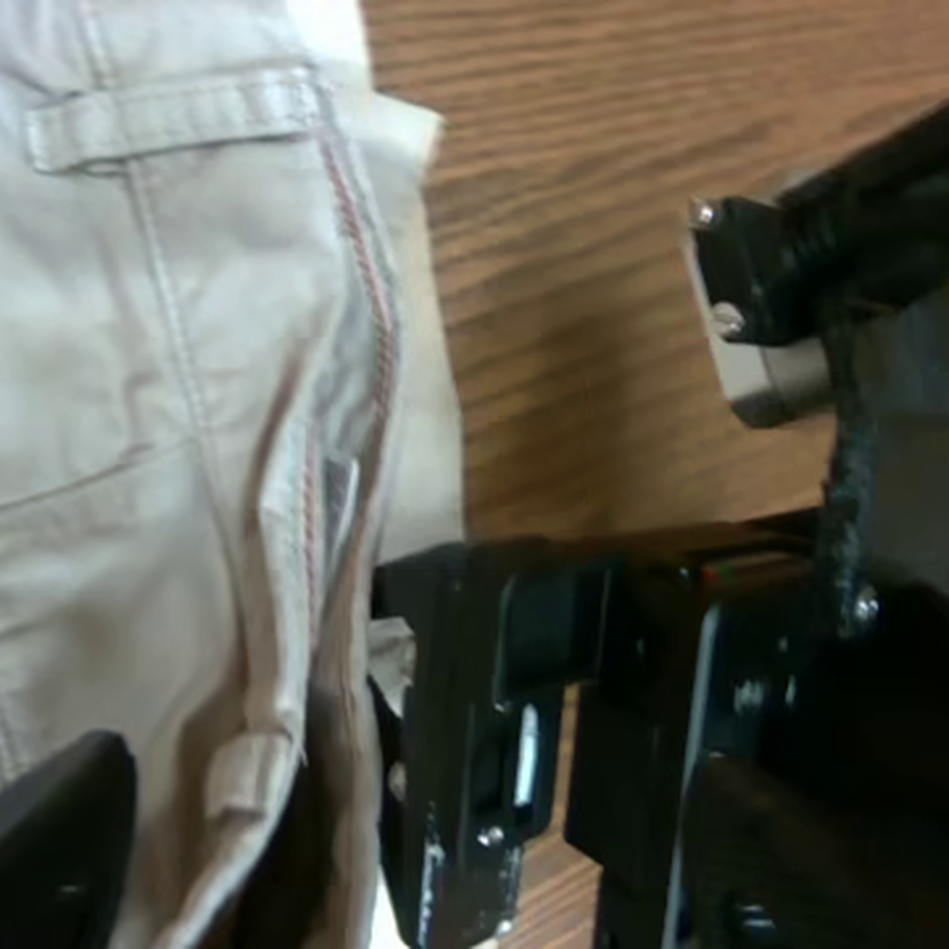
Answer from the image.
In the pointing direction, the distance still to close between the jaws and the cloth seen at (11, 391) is 0.108 metres.
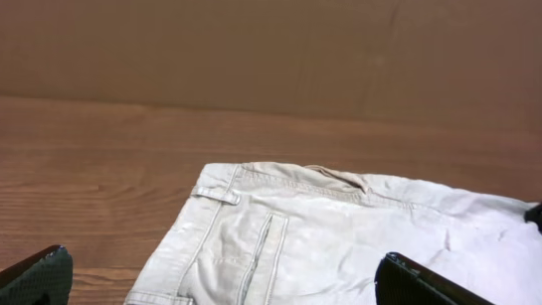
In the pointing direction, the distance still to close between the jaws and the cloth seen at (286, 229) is 0.183 metres.
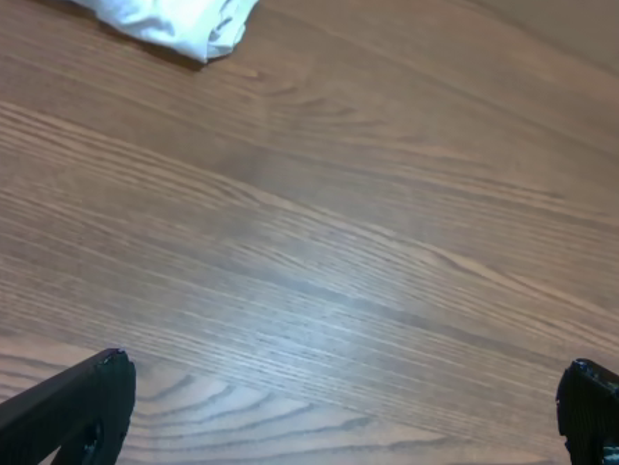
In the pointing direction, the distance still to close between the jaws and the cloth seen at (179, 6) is 0.355 metres.
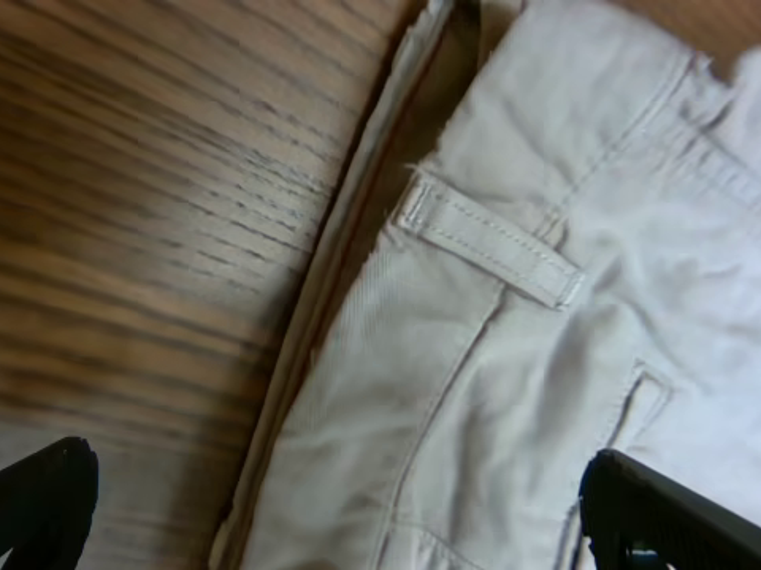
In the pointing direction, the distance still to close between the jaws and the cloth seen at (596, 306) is 0.058 metres.
